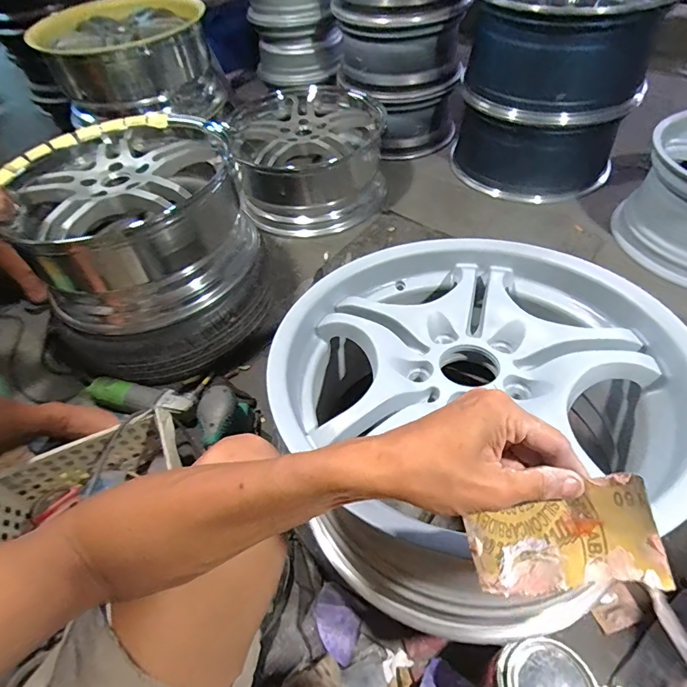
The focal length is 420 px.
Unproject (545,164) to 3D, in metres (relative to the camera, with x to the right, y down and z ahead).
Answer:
(0.617, -0.547, 1.283)

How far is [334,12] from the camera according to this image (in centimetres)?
135.8

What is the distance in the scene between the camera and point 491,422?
0.823ft

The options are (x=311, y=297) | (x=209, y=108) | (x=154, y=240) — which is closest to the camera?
(x=311, y=297)

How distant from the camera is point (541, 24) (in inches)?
40.72

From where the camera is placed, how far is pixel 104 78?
125.1 cm

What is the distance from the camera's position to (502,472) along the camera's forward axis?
25.3cm

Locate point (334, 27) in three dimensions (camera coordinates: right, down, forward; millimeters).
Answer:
(-30, -1070, 1420)

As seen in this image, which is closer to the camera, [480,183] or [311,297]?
[311,297]

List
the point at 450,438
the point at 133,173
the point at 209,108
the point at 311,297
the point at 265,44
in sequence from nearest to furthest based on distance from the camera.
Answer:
the point at 450,438, the point at 311,297, the point at 133,173, the point at 209,108, the point at 265,44

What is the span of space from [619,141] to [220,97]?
1394 mm

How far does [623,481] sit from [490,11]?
4.073 feet

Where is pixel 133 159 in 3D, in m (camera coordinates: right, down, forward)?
(-0.454, -0.398, 0.910)

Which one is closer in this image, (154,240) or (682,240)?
(154,240)

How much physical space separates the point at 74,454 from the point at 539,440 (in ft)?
2.630

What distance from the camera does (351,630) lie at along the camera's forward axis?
640 mm

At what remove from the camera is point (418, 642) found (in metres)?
0.631

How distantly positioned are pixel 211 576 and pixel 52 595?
0.108 m

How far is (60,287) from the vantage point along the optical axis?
852 millimetres

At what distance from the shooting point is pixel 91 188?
2.924ft

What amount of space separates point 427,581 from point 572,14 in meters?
1.233

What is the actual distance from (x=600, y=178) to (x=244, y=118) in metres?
1.112

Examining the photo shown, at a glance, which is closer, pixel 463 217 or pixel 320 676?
pixel 320 676
